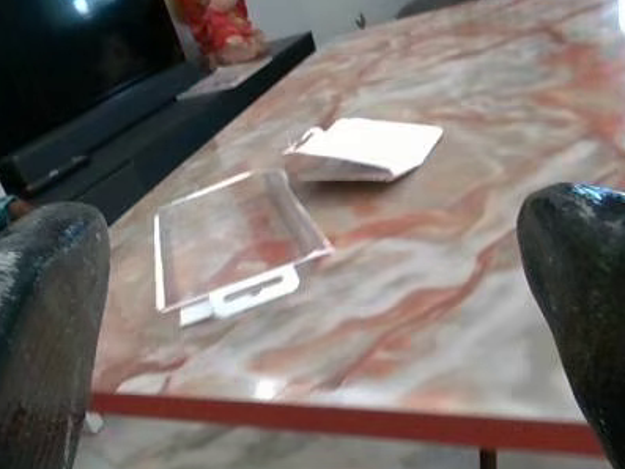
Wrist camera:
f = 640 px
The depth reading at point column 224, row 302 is 38.0 centimeters.
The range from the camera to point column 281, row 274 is 39.3 centimeters.
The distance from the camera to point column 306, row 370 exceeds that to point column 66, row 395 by 23.3 centimeters.
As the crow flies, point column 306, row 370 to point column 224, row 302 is 9.3 centimeters.
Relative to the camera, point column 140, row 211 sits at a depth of 57.5 centimeters.
